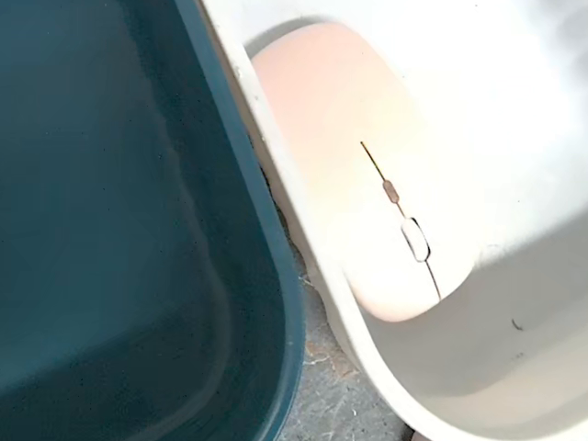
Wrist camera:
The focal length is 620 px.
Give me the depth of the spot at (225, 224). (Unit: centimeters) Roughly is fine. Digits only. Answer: 21
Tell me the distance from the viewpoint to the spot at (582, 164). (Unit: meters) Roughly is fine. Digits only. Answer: 0.26
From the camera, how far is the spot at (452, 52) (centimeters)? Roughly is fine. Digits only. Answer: 26
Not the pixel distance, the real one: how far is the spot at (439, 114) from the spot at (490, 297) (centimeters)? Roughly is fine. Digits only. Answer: 7
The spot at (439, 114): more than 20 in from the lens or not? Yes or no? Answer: no
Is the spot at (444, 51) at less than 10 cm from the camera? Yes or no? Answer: no
